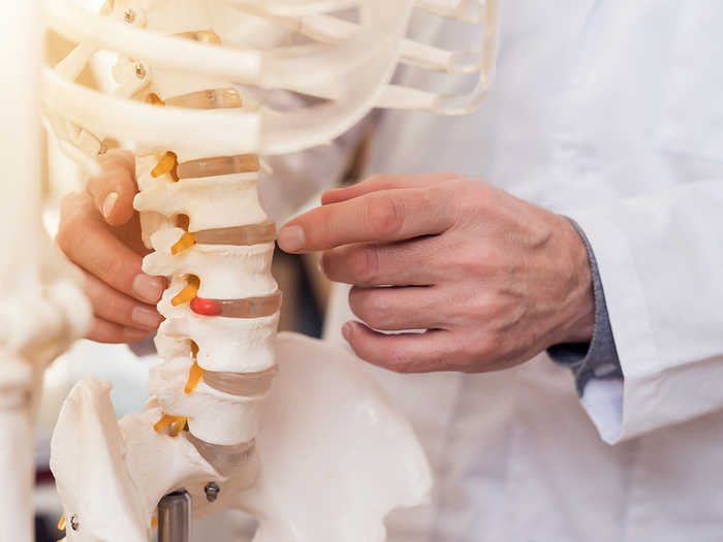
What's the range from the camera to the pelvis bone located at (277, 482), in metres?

about 0.499 metres

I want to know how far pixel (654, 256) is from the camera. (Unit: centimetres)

about 54.2 centimetres

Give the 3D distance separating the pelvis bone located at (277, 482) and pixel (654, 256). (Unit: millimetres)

about 265 millimetres

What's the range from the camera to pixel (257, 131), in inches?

about 12.8 inches

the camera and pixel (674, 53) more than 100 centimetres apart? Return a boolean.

false

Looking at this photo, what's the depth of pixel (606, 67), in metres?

about 0.637 metres

